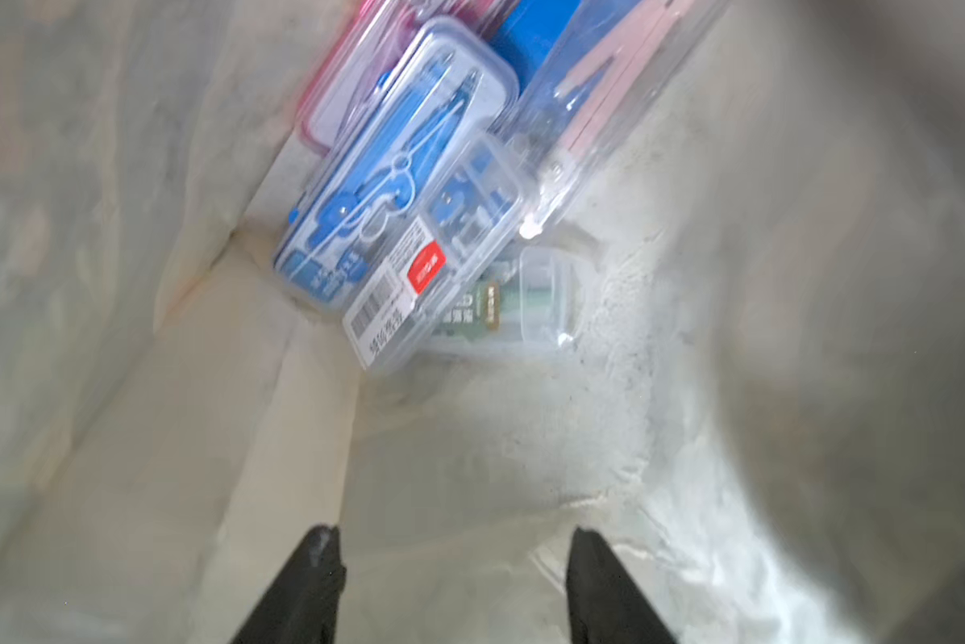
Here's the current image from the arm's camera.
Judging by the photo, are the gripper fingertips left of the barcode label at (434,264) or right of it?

Right.

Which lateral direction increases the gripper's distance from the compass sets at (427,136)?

Right.

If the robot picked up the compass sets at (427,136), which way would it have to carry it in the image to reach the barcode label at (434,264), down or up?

Down.

